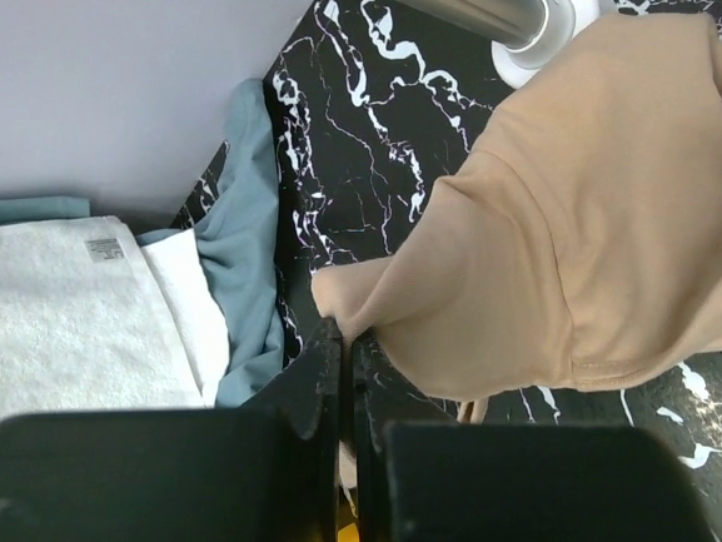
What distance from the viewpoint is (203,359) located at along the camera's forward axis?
18.82 inches

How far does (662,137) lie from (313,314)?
286mm

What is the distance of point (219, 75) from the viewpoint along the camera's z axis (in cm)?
42.1

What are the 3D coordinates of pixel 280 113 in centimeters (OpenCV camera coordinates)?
(-7.1, -14.0, 43.0)

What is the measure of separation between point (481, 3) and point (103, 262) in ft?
1.35

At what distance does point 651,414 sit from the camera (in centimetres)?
23.9

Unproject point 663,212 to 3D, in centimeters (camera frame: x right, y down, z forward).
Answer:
(12.0, -2.3, 19.2)

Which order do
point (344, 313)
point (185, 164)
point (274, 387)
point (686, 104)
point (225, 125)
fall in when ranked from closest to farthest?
1. point (274, 387)
2. point (344, 313)
3. point (686, 104)
4. point (225, 125)
5. point (185, 164)

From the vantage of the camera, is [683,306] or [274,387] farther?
[683,306]

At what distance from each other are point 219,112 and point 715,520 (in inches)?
18.21

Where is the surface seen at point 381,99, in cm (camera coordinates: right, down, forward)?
(1.4, -12.3, 35.0)

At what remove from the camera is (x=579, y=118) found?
192 millimetres

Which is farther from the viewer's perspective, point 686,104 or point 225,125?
point 225,125

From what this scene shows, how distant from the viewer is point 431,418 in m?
0.08

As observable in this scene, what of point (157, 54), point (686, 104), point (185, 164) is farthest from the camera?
point (185, 164)

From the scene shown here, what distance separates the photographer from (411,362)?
0.524 ft

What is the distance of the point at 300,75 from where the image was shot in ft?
1.34

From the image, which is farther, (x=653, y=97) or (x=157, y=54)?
(x=157, y=54)

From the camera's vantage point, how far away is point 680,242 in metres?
0.19

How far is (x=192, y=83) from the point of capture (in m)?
0.41

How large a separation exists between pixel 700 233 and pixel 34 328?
0.47m

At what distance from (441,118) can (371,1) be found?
0.370 feet

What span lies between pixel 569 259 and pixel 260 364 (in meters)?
0.29
